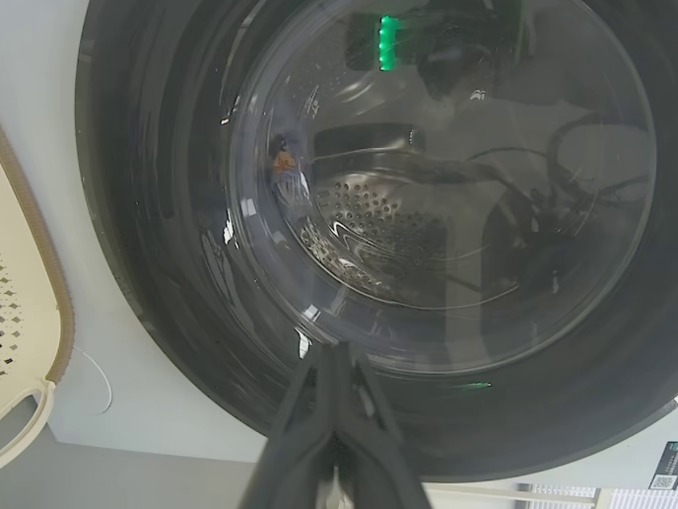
Question: Need depth of the spot at column 278, row 169 from the camera.
[A] 17.0 centimetres
[B] 36.4 centimetres
Answer: B

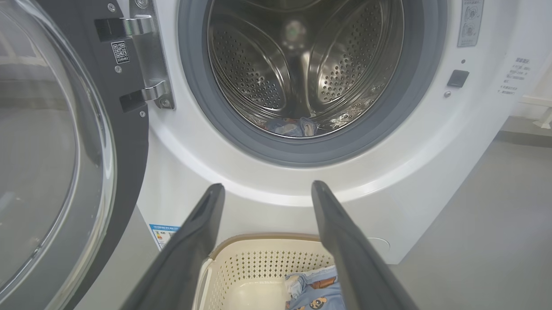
Question: Need depth of the spot at column 164, row 140 from the camera.
[A] 17.1 centimetres
[B] 8.9 centimetres
[C] 32.8 centimetres
Answer: C

